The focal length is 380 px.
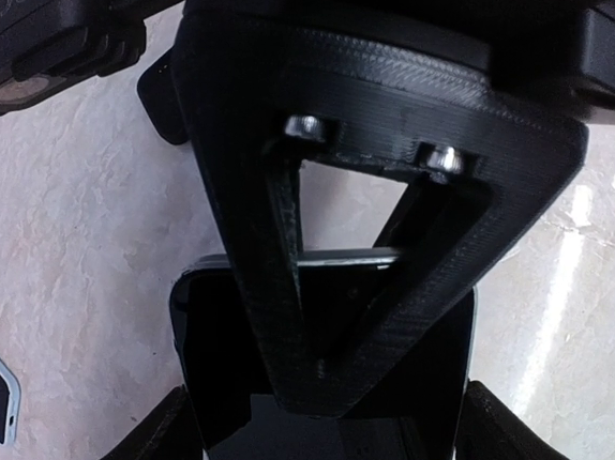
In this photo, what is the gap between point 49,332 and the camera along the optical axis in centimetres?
23.7

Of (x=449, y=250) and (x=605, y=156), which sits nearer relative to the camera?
(x=449, y=250)

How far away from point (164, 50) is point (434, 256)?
0.280m

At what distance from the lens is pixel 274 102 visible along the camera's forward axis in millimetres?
48

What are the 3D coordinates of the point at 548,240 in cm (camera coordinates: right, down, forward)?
(12.6, 0.6, 17.1)

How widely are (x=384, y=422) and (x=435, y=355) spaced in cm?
2.3

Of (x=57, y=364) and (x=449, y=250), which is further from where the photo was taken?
(x=57, y=364)

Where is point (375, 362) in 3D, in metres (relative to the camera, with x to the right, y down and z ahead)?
(0.013, 0.026, 0.071)

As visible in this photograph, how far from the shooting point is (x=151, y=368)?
0.210 meters

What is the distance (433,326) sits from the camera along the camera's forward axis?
83 mm

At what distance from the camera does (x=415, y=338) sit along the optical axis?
0.069m

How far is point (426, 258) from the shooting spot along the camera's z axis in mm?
65

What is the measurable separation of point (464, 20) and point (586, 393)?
202 millimetres

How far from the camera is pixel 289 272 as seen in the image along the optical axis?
64mm

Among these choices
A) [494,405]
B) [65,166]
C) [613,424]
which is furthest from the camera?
[65,166]

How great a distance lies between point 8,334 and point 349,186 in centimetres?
31.2

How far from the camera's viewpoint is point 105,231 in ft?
0.783

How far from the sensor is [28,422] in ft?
0.756

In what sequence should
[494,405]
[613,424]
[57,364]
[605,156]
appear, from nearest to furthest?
[494,405] → [613,424] → [605,156] → [57,364]

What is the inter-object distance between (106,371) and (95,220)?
106mm

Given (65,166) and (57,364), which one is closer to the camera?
(57,364)

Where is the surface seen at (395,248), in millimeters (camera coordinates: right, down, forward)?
(18, 4, 77)

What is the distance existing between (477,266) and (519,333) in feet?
0.451
